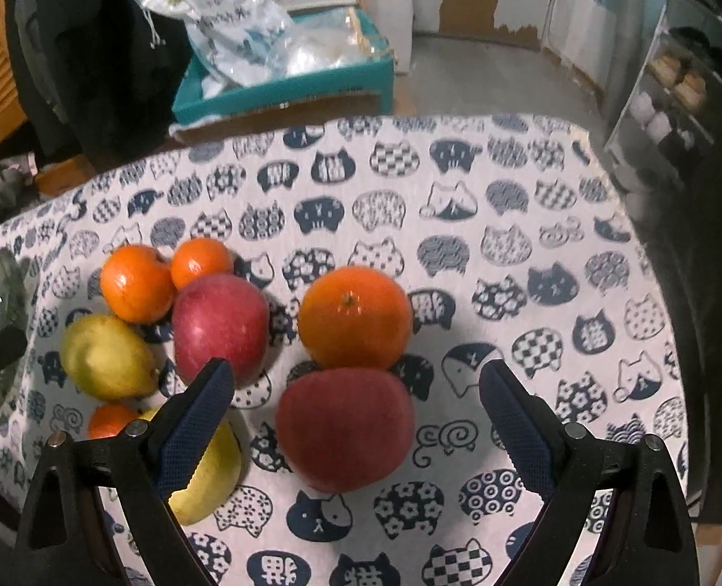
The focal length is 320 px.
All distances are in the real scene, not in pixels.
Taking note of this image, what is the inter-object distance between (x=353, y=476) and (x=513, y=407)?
0.265ft

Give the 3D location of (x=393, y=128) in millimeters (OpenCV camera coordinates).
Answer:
(29, -145, 255)

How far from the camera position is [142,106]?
492 millimetres

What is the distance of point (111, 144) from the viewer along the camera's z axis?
56.7cm

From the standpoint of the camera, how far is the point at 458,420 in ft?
0.604

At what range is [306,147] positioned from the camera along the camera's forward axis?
0.262 meters

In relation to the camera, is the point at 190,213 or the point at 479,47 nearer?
the point at 190,213

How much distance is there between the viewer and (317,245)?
24.3 cm

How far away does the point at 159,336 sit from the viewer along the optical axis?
0.217 m

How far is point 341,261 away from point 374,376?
4.58 inches

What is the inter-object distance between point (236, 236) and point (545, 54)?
1.799 m

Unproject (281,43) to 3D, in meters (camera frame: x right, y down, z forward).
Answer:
(-0.125, -0.391, 0.379)

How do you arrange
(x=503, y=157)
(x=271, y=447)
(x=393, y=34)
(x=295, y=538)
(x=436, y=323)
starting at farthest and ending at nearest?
(x=393, y=34)
(x=503, y=157)
(x=436, y=323)
(x=271, y=447)
(x=295, y=538)

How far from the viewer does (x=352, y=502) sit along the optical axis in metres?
0.162

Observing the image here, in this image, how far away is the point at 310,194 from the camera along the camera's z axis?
10.09 inches

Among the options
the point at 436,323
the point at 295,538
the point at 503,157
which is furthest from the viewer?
the point at 503,157

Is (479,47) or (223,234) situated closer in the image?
(223,234)

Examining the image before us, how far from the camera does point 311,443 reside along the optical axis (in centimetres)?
12.7

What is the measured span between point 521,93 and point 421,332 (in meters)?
1.189

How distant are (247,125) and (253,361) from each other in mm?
404

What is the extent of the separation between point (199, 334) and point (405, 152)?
8.26 inches

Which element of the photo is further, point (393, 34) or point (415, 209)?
point (393, 34)

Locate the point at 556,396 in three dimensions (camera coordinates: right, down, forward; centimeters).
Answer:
(13.3, 7.2, 18.0)
